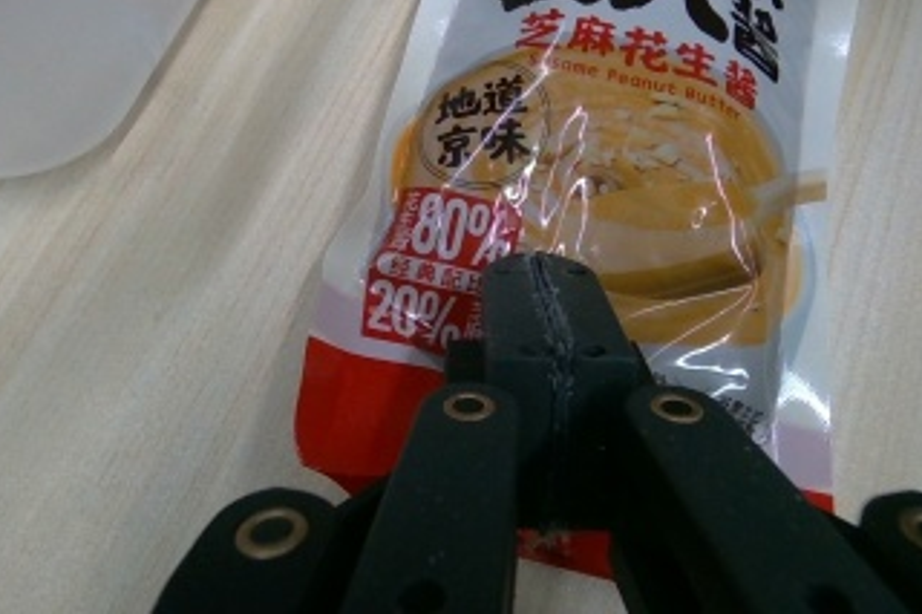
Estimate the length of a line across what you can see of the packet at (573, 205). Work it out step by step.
Physical size ≈ 9.2 cm
Edge pixels: (366, 192), (826, 221)
Size in pixels = √((826 - 366)² + (221 - 192)²) = 461 px
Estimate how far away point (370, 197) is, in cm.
11.8
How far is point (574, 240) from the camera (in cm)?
9.5
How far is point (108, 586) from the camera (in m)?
0.095
